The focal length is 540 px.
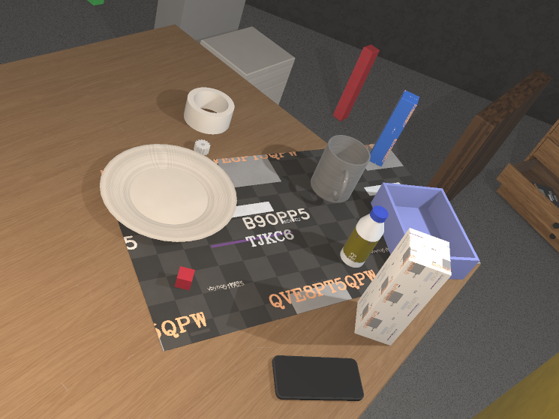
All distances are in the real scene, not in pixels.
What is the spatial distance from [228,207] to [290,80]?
6.538 ft

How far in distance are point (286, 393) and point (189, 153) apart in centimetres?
50.9

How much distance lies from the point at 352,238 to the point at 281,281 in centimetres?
15.4

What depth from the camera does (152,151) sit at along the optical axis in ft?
3.44

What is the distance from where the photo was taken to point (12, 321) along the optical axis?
757 millimetres

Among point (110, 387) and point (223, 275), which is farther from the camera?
point (223, 275)

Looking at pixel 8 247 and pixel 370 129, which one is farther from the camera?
pixel 370 129

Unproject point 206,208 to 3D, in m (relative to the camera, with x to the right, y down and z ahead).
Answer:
(-0.136, -0.003, 1.003)

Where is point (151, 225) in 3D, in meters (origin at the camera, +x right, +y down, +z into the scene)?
(-0.221, 0.028, 0.928)

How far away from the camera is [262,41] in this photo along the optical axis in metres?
2.43

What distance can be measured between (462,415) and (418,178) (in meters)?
1.18

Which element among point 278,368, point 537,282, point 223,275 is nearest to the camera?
point 278,368

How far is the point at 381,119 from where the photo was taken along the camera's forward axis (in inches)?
113.03

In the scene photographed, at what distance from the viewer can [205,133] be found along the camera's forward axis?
115.7cm

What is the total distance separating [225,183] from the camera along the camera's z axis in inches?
41.13

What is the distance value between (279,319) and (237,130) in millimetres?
484

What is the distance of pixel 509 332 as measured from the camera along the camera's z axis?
6.831 feet

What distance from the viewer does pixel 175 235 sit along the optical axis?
0.92 m

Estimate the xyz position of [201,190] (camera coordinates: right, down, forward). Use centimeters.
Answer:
(-15.0, -3.6, 103.0)

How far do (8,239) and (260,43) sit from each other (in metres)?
1.80

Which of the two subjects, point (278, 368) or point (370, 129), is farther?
point (370, 129)

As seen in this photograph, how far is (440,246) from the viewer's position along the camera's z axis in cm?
81.1

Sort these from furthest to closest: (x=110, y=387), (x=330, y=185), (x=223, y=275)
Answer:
(x=330, y=185) > (x=223, y=275) > (x=110, y=387)
